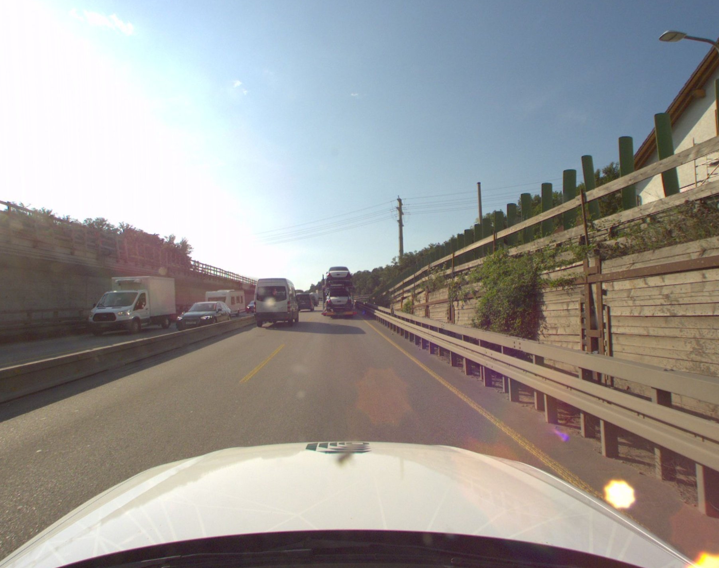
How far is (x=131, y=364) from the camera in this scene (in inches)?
351

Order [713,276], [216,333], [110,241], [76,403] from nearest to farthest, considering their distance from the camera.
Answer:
[713,276], [76,403], [216,333], [110,241]

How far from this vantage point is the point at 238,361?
31.0 ft

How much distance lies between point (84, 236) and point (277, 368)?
815 inches

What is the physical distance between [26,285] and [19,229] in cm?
336

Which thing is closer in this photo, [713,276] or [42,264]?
[713,276]

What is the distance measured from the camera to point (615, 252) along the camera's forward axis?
5.56 m

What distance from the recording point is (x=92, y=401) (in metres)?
5.67

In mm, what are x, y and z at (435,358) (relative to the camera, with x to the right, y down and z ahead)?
(1858, 1851, 9783)

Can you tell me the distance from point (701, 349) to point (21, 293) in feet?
84.1

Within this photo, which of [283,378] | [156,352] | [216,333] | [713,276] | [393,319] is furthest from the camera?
[393,319]

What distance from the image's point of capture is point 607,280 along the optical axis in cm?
561

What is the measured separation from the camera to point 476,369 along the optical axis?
8.29 metres

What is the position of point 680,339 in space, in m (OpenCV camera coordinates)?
(3.46, 0.61, 4.44)

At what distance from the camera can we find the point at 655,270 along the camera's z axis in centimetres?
475

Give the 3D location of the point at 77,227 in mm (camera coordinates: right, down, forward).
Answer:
(-16675, -3282, 21746)

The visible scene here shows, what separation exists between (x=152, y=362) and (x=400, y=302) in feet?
47.0

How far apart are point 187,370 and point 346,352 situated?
171 inches

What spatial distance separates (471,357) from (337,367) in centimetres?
291

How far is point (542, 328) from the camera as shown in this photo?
712cm

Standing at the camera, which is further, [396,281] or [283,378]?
[396,281]

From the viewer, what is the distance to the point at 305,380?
23.5 ft

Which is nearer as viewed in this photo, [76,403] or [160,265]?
[76,403]
